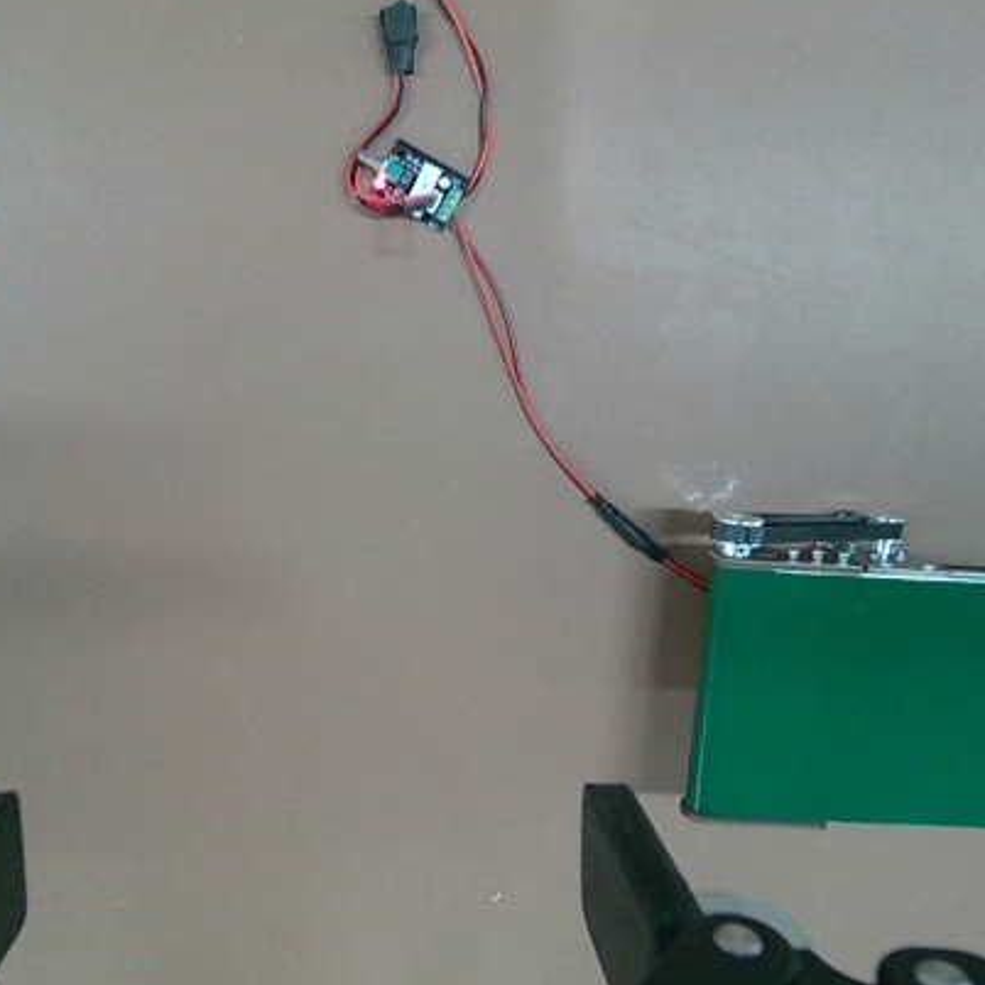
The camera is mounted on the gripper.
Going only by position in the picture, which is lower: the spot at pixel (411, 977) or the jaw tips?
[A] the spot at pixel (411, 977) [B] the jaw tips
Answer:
A
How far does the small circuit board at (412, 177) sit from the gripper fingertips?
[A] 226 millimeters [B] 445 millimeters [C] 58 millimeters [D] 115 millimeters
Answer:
B
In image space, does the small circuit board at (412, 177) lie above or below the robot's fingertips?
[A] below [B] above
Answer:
B
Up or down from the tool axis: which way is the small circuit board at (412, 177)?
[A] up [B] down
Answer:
A
